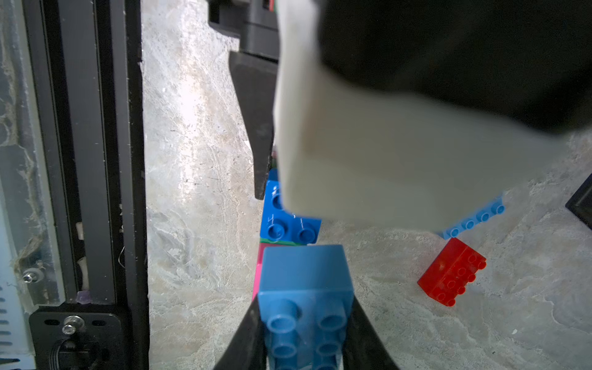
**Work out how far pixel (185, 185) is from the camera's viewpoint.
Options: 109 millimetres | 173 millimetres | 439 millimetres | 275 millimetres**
173 millimetres

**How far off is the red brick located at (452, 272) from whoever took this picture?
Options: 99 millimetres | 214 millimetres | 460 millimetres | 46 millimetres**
214 millimetres

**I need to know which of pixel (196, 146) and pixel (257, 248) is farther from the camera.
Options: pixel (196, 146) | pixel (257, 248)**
pixel (257, 248)

